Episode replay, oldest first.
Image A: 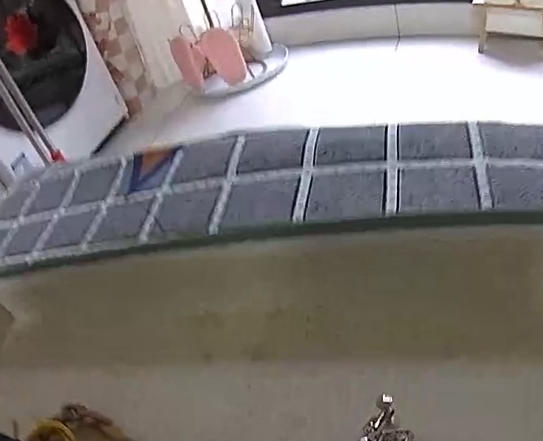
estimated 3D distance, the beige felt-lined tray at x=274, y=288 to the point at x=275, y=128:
133mm
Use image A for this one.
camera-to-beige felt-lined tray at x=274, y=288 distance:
176mm
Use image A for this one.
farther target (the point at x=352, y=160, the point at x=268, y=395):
the point at x=352, y=160
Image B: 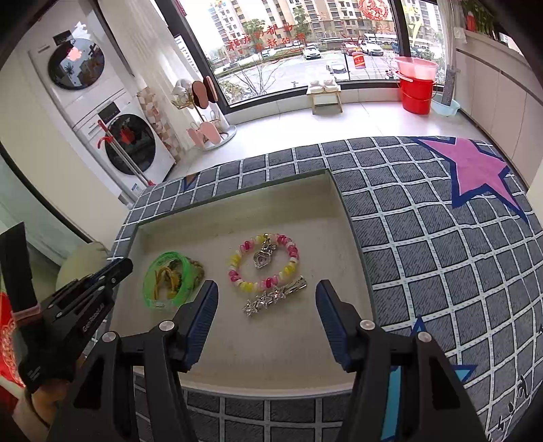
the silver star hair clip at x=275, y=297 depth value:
179mm
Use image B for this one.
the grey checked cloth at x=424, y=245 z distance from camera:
163mm
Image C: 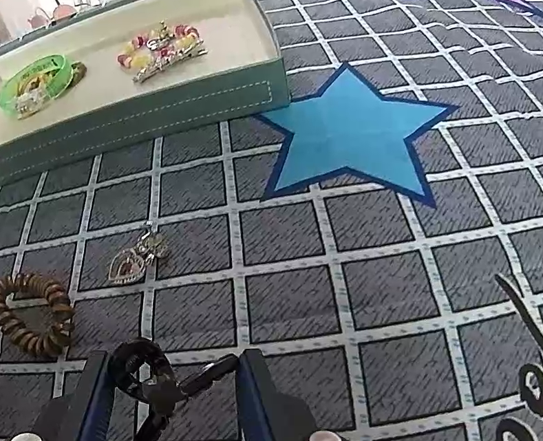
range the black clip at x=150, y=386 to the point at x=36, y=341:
99mm
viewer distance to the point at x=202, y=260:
197mm
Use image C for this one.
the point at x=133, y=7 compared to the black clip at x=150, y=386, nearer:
the black clip at x=150, y=386
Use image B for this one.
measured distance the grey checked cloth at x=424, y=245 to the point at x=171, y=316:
281mm
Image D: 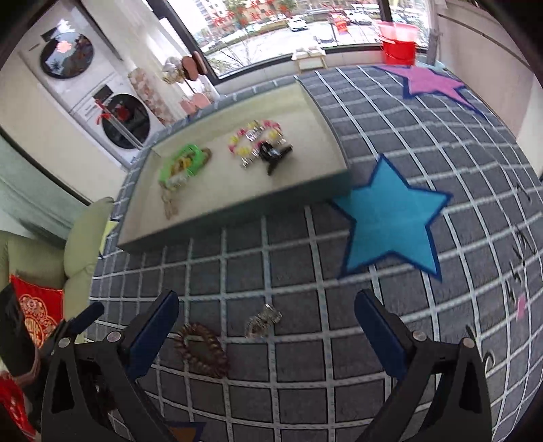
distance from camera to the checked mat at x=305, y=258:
168mm
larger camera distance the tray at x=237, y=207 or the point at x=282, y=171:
the point at x=282, y=171
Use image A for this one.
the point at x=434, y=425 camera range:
131mm
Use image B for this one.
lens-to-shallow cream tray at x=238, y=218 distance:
253mm
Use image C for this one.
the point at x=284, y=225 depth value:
204mm
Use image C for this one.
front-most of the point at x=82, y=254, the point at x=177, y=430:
the point at x=177, y=430
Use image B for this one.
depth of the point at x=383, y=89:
1249mm
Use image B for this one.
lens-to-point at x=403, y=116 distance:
1150mm
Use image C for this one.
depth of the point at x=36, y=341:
168mm
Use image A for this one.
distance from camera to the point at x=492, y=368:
140mm
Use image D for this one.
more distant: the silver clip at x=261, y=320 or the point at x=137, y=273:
the point at x=137, y=273
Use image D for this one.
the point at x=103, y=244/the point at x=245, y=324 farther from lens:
the point at x=103, y=244
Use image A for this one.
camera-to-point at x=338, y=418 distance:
143mm
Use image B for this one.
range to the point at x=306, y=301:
174mm
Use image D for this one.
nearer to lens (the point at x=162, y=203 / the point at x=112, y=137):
the point at x=162, y=203
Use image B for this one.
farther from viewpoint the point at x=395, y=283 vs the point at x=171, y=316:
the point at x=171, y=316
